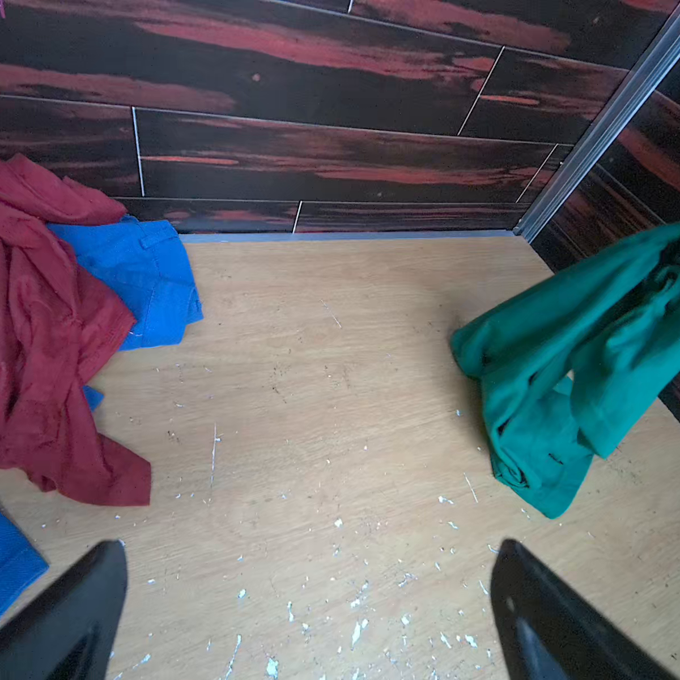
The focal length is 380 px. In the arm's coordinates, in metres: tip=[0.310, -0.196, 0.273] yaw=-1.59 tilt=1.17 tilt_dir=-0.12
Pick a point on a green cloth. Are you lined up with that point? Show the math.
Green cloth: at (617, 322)
Spot straight below the gripper: (209, 644)
Error right in the image: about 0.312 m
Error up in the image: about 0.202 m
Image right, in the arm's axes = (cos(yaw), sin(yaw)) = (cos(-1.59), sin(-1.59)) = (-0.019, -1.000)
Image up, in the arm's axes = (-sin(yaw), cos(yaw)) = (1.000, -0.019)
Move = error right * image right + error up * image up = 0.312 * (-0.019, -1.000) + 0.202 * (1.000, -0.019) = (0.196, -0.316) m
Target = tip + move = (0.310, -0.196) + (0.196, -0.316) = (0.506, -0.512) m
Distance to move = sqrt(0.196^2 + (-0.316)^2) = 0.372 m
Lined up (within 0.02 m)? 0.372 >= 0.02, so no
